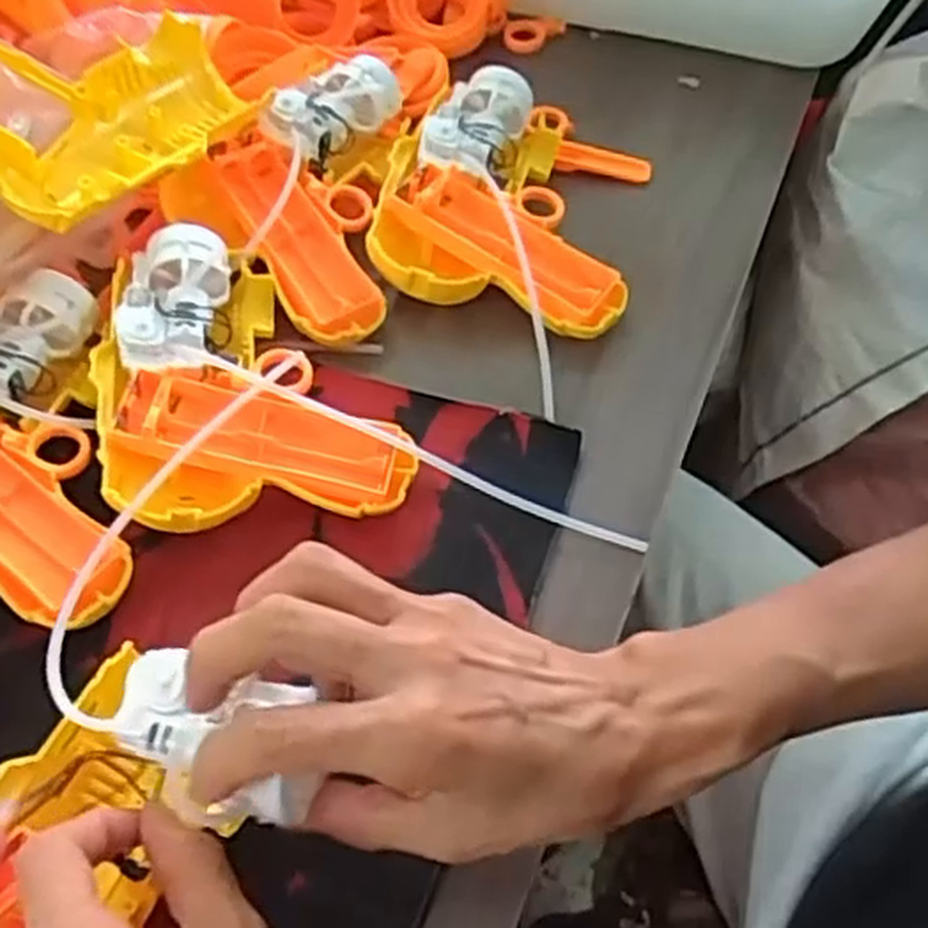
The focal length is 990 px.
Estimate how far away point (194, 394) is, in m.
0.39
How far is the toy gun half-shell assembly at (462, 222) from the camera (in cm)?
49.0
